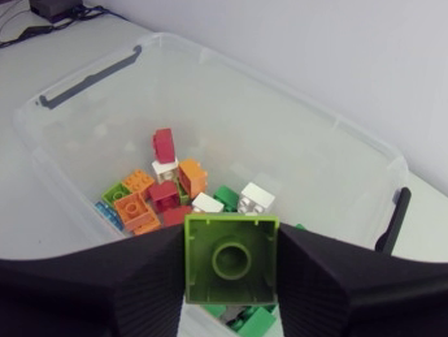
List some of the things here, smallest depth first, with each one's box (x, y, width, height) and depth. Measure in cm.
1. orange toy block: [114, 194, 43, 36], 29.9 cm
2. white toy block: [238, 182, 37, 31], 30.2 cm
3. red toy block: [162, 206, 30, 20], 31.1 cm
4. red toy block: [148, 181, 31, 32], 32.0 cm
5. orange toy block: [178, 159, 30, 40], 32.4 cm
6. white toy block: [192, 193, 33, 20], 32.8 cm
7. orange toy block: [122, 169, 33, 31], 34.2 cm
8. white toy block: [152, 159, 27, 24], 34.4 cm
9. red toy block: [152, 129, 23, 35], 34.6 cm

